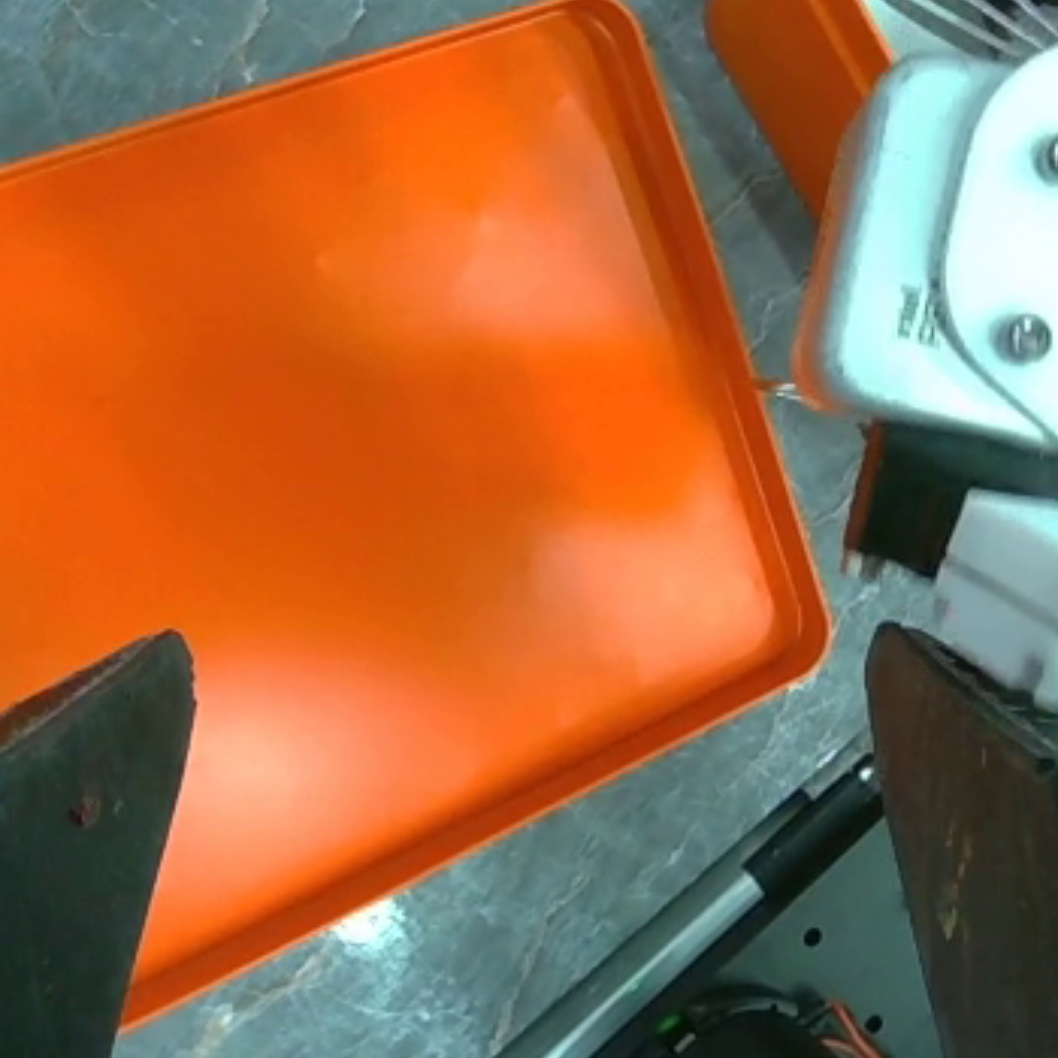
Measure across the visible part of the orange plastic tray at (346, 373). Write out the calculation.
True size ≈ 20.6 cm
Opposite edges: (12, 166), (257, 957)
Size in pixels = √((257 − 12)² + (957 − 166)²) = 828 px
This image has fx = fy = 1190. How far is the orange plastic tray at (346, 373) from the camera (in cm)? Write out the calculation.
Depth = focal length × true size ÷ size in pixels = 1190 × 20.6 ÷ 828 = 29.6 cm
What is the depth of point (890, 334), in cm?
12.9
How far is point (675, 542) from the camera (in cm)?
34.4
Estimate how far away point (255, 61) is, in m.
0.295
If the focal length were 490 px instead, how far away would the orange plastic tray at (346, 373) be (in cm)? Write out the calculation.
Depth = focal length × true size ÷ size in pixels = 490 × 20.6 ÷ 828 = 12.2 cm
